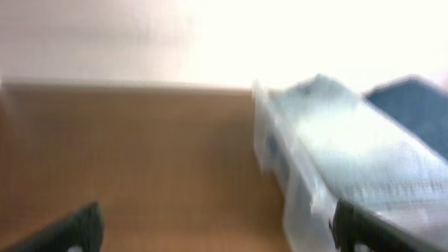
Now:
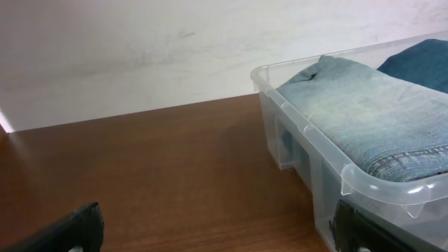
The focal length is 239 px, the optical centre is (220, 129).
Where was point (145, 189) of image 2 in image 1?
[134, 168]
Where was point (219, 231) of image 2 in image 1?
[200, 217]
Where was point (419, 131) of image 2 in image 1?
[383, 166]
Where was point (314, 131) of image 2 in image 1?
[300, 151]
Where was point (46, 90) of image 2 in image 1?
[40, 47]
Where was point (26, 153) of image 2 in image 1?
[13, 110]
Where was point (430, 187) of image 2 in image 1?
hidden
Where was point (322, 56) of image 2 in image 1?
[317, 76]
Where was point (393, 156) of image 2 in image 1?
[358, 185]
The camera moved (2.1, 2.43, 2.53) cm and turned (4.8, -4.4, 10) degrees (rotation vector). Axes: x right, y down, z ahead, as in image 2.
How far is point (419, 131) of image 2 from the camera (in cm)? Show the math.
Same point in image 1: (383, 166)
Lens distortion: small
Without the rotation = (383, 166) rotated by (-4.8, 4.4, -10) degrees = (420, 157)
Shift in y = 157 - 131 = 26 px
Pixels from centre = 157 - 129 = 28 px
Depth = (focal length × move down - pixels from centre × move ahead) / shift = (239 × 2.43 - 28 × 2.53) / 26 = (580.77 - 70.84) / 26 = 509.93 / 26 = 19.6 cm
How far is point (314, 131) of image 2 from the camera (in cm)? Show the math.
Same point in image 1: (300, 151)
Lens distortion: small
Without the rotation = (300, 151) rotated by (-4.8, 4.4, -10) degrees = (326, 156)
Shift in y = 156 - 131 = 25 px
Pixels from centre = 156 - 129 = 27 px
Depth = (focal length × move down - pixels from centre × move ahead) / shift = (239 × 2.43 - 27 × 2.53) / 25 = (580.77 - 68.31) / 25 = 512.46 / 25 = 20.5 cm
